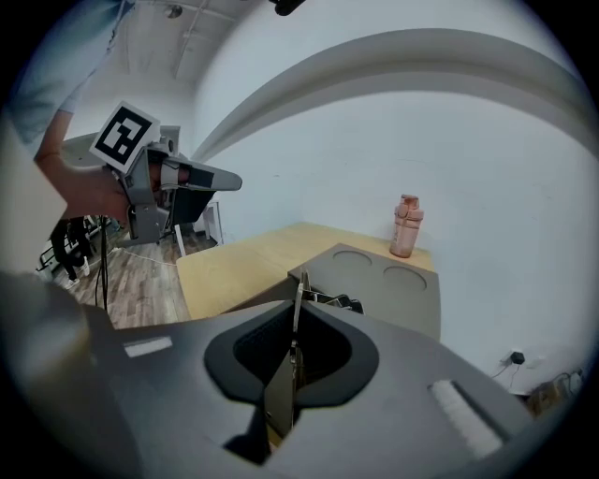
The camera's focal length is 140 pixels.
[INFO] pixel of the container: [393, 286]
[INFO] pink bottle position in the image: [406, 225]
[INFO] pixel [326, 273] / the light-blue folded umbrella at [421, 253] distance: not in frame
